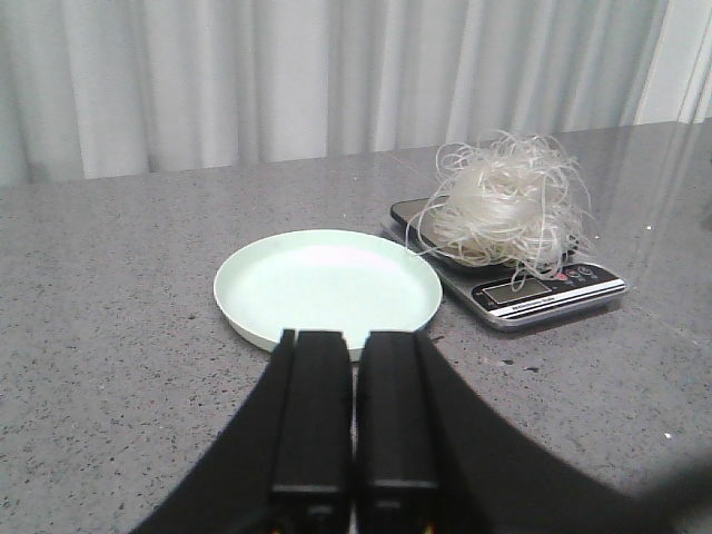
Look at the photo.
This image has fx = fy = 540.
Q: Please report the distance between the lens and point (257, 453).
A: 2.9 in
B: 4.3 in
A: A
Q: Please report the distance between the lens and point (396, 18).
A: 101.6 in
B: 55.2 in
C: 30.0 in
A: C
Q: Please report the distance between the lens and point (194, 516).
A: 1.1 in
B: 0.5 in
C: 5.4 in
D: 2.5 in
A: D
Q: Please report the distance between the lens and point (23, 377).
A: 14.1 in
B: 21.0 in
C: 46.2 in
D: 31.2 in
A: A
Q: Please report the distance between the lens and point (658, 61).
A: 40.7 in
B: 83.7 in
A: A
